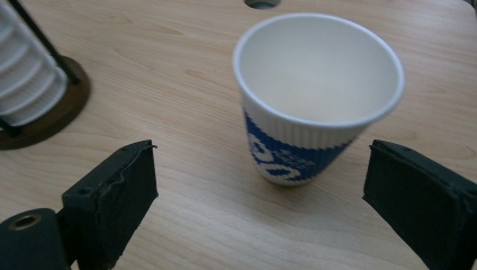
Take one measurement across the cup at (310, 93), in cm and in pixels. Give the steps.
Physical size ≈ 7.6 cm
Edges: (252, 27), (351, 140)
Apparent size = √((351 − 252)² + (140 − 27)²) = 150 px
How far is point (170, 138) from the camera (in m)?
0.202
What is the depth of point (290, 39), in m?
0.139
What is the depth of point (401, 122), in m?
0.205
